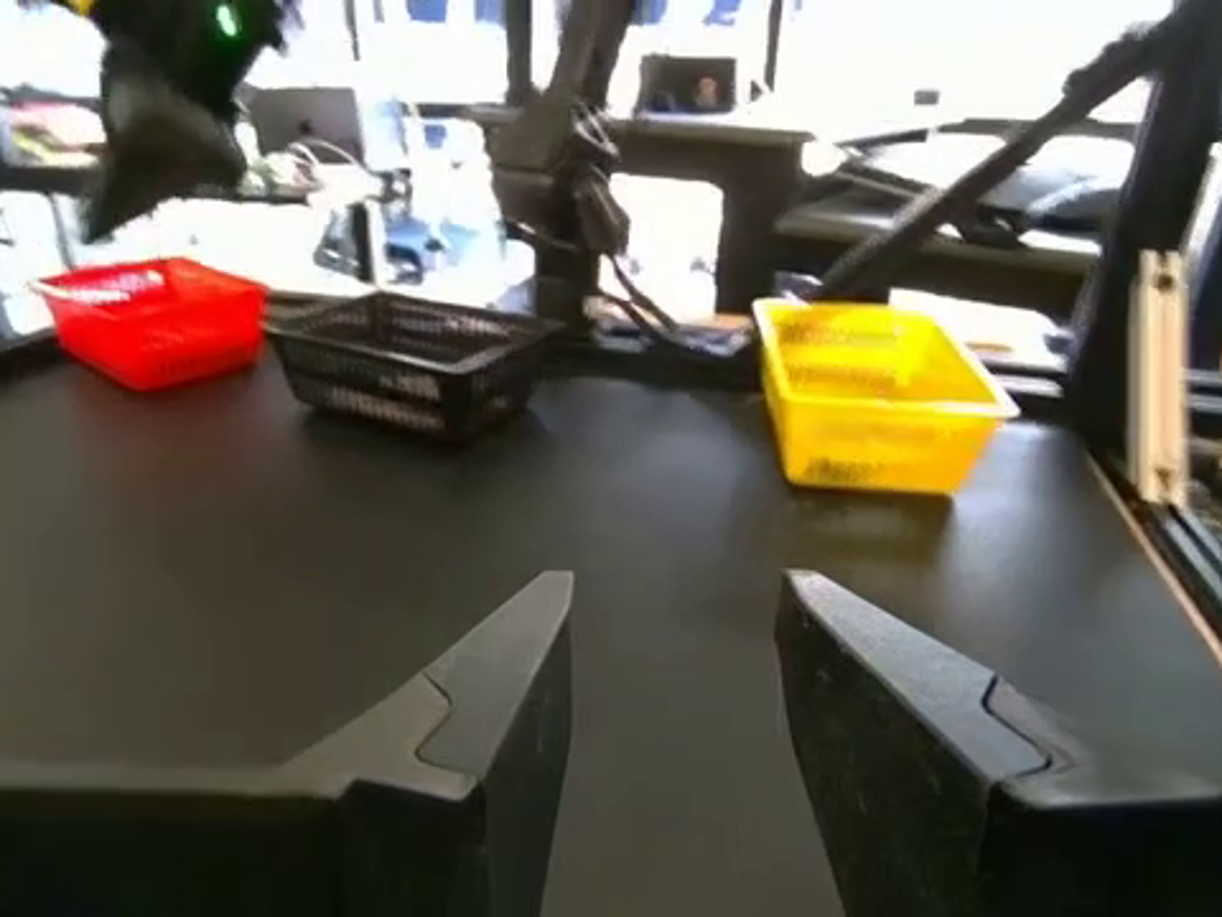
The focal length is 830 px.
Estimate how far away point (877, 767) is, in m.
0.07
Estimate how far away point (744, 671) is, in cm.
31.3
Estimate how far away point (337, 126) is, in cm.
224.5
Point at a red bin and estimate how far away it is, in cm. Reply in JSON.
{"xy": [156, 317], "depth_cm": 53.9}
